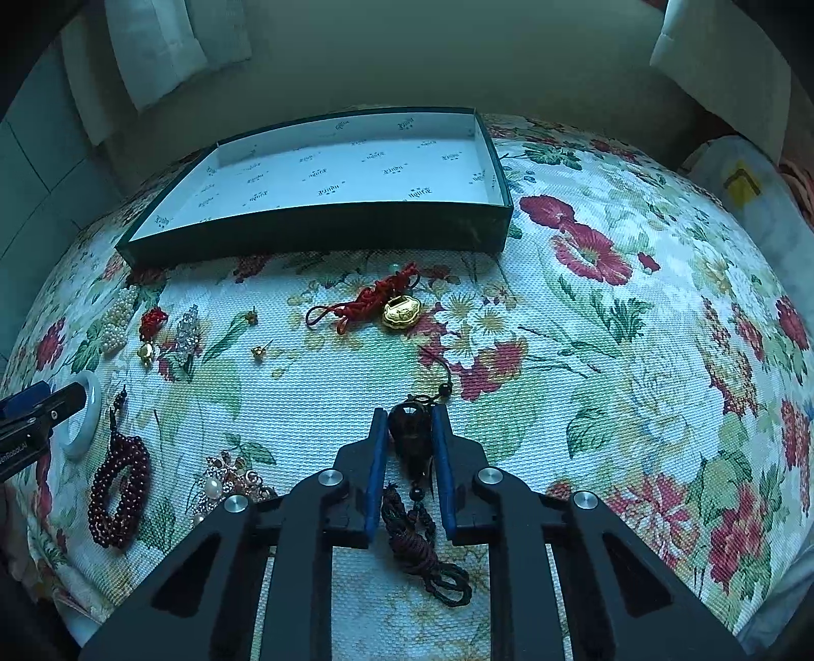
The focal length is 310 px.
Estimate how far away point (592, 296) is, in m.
0.162
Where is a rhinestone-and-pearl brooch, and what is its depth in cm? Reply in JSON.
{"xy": [224, 483], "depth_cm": 10.3}
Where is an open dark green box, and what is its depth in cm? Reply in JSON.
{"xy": [326, 233], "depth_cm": 17.7}
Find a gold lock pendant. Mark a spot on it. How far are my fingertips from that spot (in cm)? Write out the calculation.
Where the fingertips would meet: pixel (413, 426), depth ≈ 12.9 cm
Gold lock pendant: pixel (395, 304), depth ≈ 15.6 cm
Forward = object depth - fingertip depth = 15.6 - 12.9 = 2.7 cm
Right of the fingertips ≈ -0.9 cm
Down from the fingertips ≈ -5.4 cm
Total distance = √(forward² + right² + down²) = √(2.7² + (-0.9)² + (-5.4)²) = 6.1 cm
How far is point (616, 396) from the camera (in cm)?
12.8
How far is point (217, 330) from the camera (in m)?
0.162
